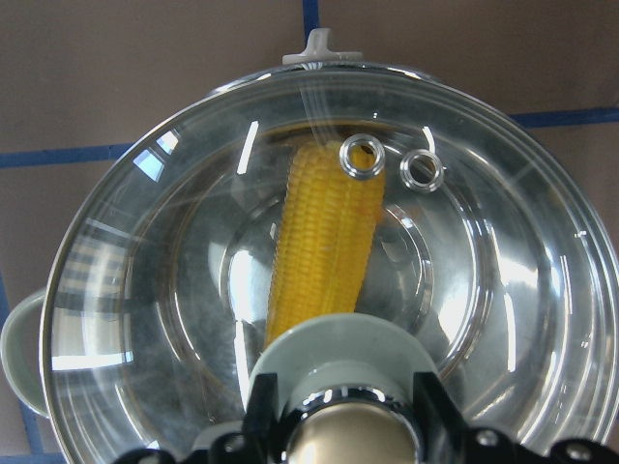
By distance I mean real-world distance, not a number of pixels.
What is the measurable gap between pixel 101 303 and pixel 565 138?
0.302 metres

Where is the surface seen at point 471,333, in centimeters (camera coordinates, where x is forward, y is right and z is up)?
(26.8, 9.4, -6.3)

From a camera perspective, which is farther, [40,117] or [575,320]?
[40,117]

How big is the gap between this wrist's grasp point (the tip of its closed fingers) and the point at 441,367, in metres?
0.135

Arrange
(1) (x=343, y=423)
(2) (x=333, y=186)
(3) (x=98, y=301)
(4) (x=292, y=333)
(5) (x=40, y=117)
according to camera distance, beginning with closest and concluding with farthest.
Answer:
(1) (x=343, y=423) → (4) (x=292, y=333) → (3) (x=98, y=301) → (2) (x=333, y=186) → (5) (x=40, y=117)

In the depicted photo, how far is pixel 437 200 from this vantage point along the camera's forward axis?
0.839 ft

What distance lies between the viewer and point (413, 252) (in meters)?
0.284

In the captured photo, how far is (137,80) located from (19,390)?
192mm

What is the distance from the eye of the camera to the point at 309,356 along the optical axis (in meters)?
0.152

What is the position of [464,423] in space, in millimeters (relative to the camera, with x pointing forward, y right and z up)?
(120, 40, -52)

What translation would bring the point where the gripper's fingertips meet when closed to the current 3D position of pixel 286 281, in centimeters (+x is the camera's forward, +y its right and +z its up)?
(7.5, -2.6, 3.2)

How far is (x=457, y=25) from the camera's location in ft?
0.944

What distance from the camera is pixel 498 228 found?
0.733 feet

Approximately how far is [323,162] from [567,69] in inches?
7.74

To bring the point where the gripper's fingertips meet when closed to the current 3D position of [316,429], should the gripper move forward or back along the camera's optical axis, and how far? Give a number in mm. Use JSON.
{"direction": "back", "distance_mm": 30}

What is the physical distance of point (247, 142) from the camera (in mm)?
193

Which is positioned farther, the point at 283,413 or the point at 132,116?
the point at 132,116

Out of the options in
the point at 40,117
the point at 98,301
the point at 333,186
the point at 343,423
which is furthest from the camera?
the point at 40,117

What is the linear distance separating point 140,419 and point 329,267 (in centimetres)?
11.5

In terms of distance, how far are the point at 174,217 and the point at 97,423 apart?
3.79 inches

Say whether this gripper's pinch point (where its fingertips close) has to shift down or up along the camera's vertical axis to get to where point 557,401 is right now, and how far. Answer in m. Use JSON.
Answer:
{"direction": "down", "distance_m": 0.021}

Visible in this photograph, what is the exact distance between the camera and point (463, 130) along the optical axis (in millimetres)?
182

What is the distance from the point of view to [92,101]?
0.292 m

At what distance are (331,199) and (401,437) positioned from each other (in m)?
0.117

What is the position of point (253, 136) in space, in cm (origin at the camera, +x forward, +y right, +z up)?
(19.2, -2.6, 4.0)

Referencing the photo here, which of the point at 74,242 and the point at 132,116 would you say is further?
the point at 132,116

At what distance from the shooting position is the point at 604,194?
316 mm
